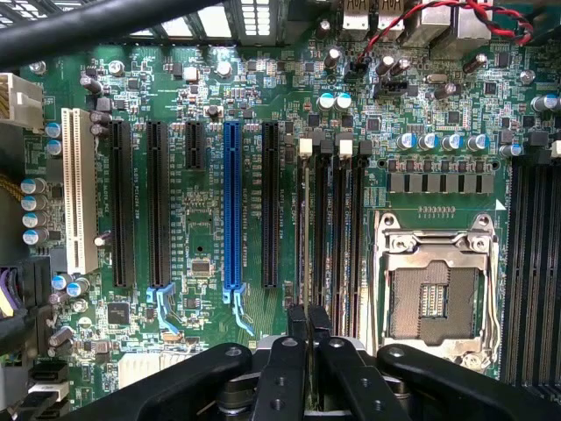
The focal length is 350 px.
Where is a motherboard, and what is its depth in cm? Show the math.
Position in the image: (230, 186)
Edge pixels: (29, 230), (509, 196)
Span in pixels = sqrt((509 - 29)^2 + (230 - 196)^2) = 481 px
Real span: about 27.0 cm
Distance from the camera = focal length * real span / span in pixels = 350 * 27.0 / 481 = 19.6 cm
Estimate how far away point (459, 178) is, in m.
0.19
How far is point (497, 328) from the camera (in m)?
0.20
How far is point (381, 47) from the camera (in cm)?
18.9
